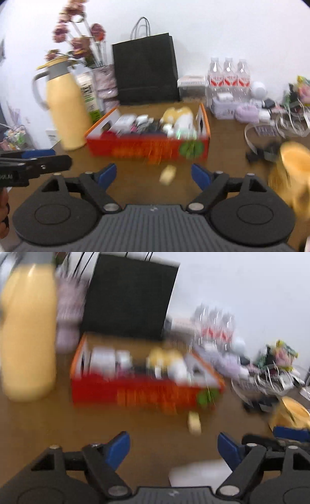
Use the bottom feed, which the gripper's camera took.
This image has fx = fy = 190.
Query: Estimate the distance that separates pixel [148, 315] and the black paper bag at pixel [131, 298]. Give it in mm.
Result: 74 mm
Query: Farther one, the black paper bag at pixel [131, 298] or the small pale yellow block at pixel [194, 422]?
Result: the black paper bag
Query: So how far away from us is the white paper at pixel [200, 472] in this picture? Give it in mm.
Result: 249 mm
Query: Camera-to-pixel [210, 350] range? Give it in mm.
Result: 632 mm
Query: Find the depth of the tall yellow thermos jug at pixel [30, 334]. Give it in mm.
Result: 284 mm
